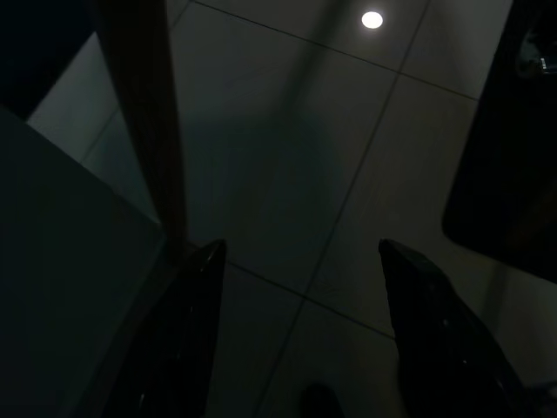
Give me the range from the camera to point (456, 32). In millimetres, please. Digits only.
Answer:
896
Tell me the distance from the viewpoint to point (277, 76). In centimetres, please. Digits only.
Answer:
88.4
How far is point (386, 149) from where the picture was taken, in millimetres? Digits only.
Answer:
819
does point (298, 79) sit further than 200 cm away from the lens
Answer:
no
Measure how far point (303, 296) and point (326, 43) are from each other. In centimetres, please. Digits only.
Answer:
63.8
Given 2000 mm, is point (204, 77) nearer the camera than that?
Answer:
yes
